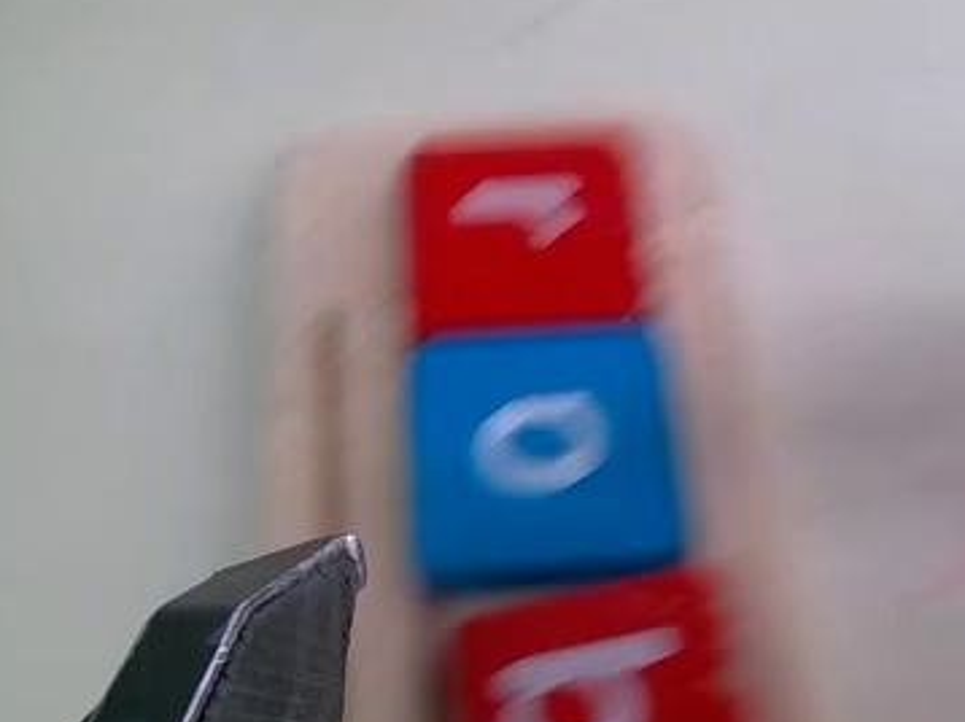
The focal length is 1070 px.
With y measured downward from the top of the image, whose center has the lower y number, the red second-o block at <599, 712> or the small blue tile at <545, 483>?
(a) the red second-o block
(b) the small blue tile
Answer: (b) the small blue tile
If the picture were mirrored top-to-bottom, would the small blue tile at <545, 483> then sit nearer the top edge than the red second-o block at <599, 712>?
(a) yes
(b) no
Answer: (b) no
